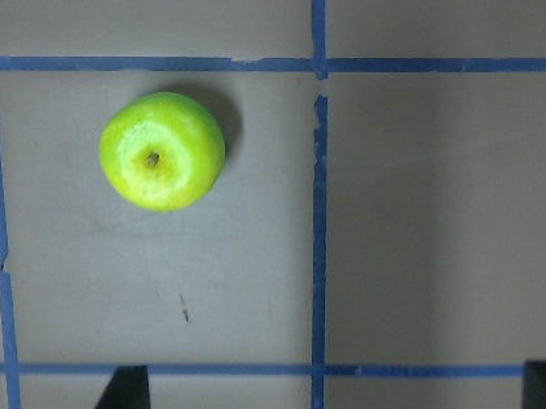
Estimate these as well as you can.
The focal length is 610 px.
**Question:** Exercise: find the lateral displacement from the fingertips to the green apple. Measure in m. Number only. Positive means left.
**Answer:** 0.091

**Question:** Robot, how far forward along the gripper's pointing direction is the green apple from your fingertips (m)? Number only.
**Answer:** 0.233

**Question:** How far above or below the gripper's pointing line is the green apple in the wrist camera image (m)? Number only. Count up as positive.
**Answer:** 0.038

